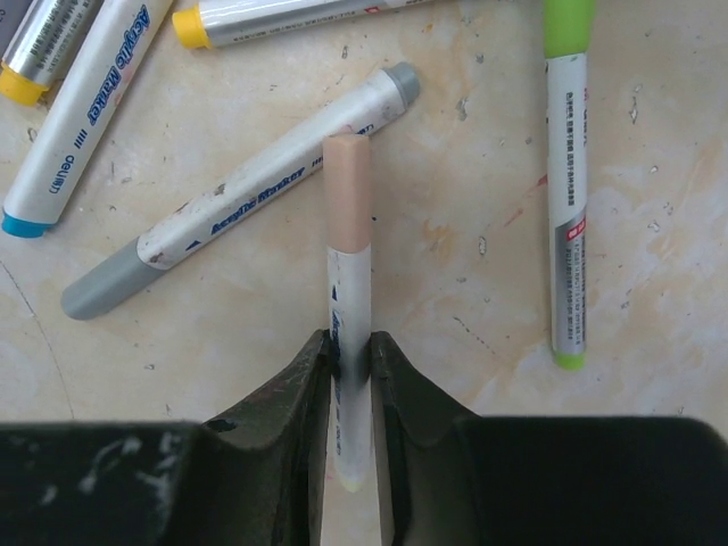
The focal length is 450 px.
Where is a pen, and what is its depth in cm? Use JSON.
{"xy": [372, 105], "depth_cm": 12.0}
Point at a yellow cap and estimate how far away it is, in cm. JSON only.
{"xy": [188, 19], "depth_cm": 11.1}
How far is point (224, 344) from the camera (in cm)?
15.0
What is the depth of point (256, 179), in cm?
12.4
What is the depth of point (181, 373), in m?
0.152
